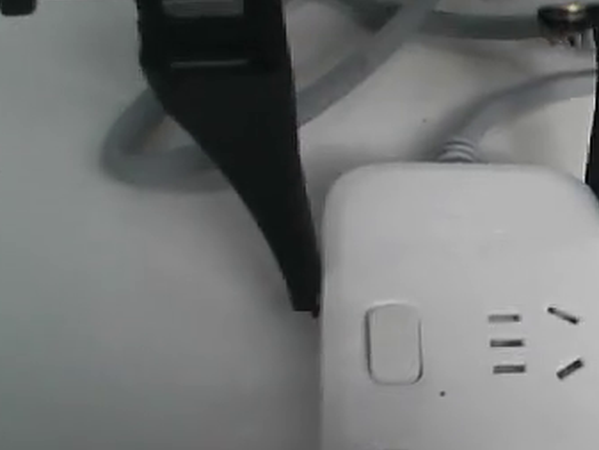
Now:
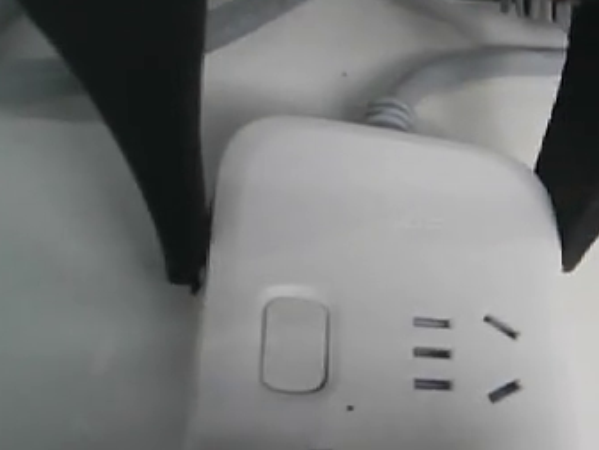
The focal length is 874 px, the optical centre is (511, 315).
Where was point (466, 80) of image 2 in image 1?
[524, 109]
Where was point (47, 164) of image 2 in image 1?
[196, 228]
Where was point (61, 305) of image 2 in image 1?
[218, 335]
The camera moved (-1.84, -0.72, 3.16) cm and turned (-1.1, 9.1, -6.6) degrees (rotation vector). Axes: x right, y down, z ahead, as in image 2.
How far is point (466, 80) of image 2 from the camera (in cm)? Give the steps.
Match in image 1: (524, 109)
Lens distortion: small
Without the rotation = (524, 109) rotated by (1.1, -9.1, 6.6) degrees = (409, 84)
Shift in x = 409 - 466 = -57 px
Pixels from centre = 409 - 511 = -102 px
Depth = (focal length * move right - pixels from centre * move ahead) / shift = (874 * (-1.84) - (-102) * 3.16) / (-57) = (-1608.16 - (-322.32)) / (-57) = -1285.84 / (-57) = 22.6 cm
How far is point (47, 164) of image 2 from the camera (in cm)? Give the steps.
Match in image 1: (196, 228)
Lens distortion: small
Without the rotation = (196, 228) rotated by (1.1, -9.1, 6.6) degrees = (42, 157)
Shift in y = 157 - 164 = -7 px, too small to triangulate
Depth ~ 17.7 cm
